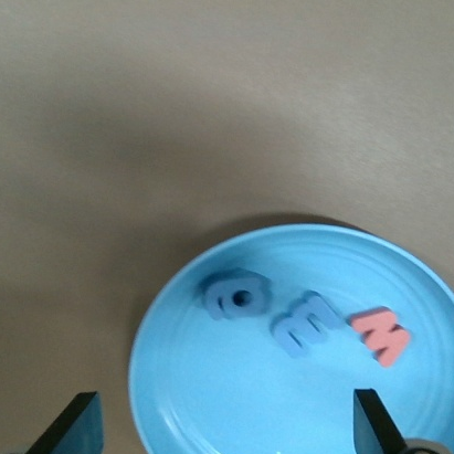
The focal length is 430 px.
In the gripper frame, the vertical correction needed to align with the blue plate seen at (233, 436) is 75mm down.
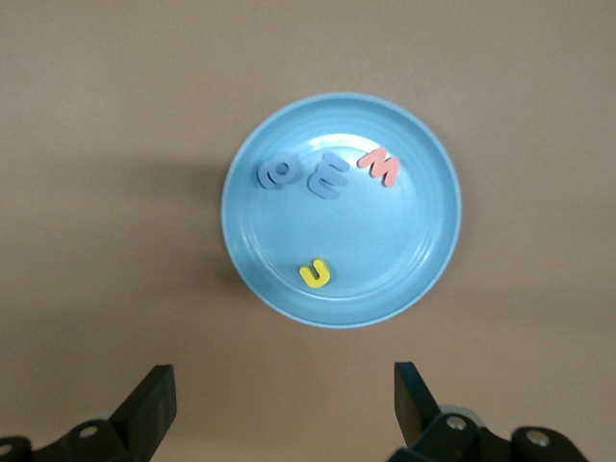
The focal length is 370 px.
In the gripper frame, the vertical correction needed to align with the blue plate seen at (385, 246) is 27mm up.
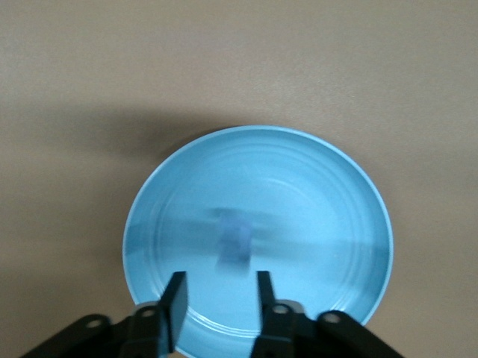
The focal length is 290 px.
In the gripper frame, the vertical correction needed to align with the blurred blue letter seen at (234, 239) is 5mm up.
